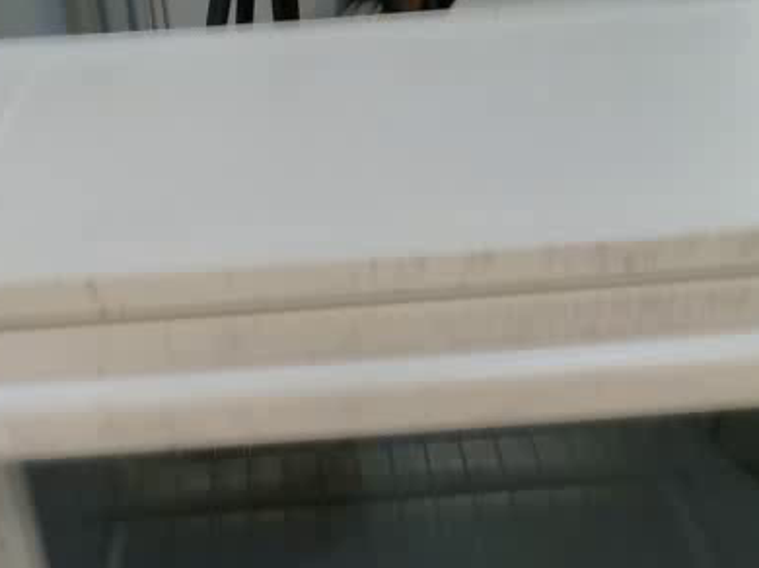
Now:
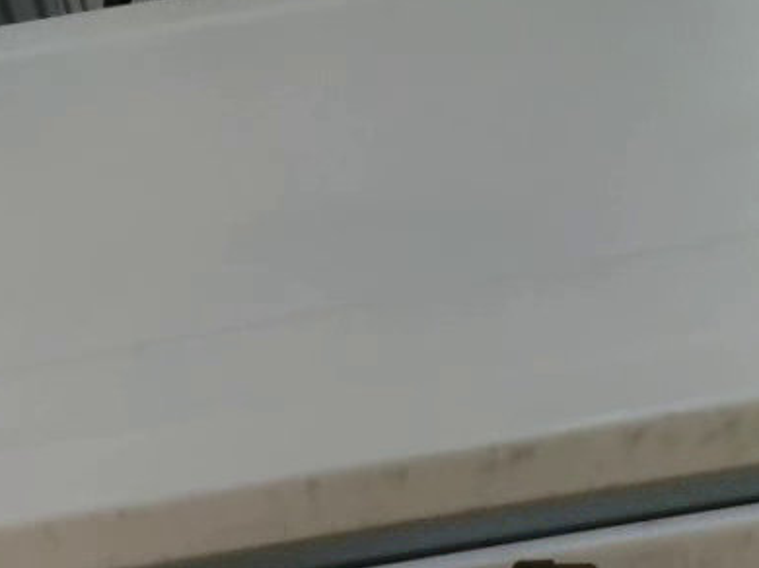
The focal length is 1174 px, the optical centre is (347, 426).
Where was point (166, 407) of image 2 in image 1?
[290, 228]
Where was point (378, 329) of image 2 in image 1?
[412, 202]
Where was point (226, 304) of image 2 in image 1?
[322, 188]
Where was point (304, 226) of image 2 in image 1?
[369, 156]
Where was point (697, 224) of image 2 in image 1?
[603, 166]
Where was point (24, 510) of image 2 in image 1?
[215, 264]
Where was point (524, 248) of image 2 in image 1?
[501, 172]
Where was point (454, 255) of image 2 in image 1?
[459, 173]
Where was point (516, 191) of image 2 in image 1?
[500, 146]
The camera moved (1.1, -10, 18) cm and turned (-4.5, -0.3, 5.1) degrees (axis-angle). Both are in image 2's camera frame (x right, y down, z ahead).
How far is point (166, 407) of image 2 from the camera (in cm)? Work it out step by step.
Same point in image 1: (290, 228)
Lens distortion: small
With the camera's turn undone = (290, 228) rotated by (4.5, 0.3, -5.1) degrees = (273, 138)
Disparity in y = 138 - 407 = -269 px
Pixels from centre = 138 - 426 = -288 px
Depth = (focal length * move down - pixels from centre * move ahead) / disparity = (1174 * (-10) - (-288) * 18) / (-269) = (-11740 - (-5184)) / (-269) = -6556 / (-269) = 24.4 cm
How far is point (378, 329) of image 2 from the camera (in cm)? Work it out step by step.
Same point in image 1: (412, 202)
Lens distortion: small
With the camera's turn undone = (412, 202) rotated by (4.5, 0.3, -5.1) degrees = (395, 100)
Disparity in y = 100 - 329 = -229 px
Pixels from centre = 100 - 426 = -326 px
Depth = (focal length * move down - pixels from centre * move ahead) / disparity = (1174 * (-10) - (-326) * 18) / (-229) = (-11740 - (-5868)) / (-229) = -5872 / (-229) = 25.6 cm
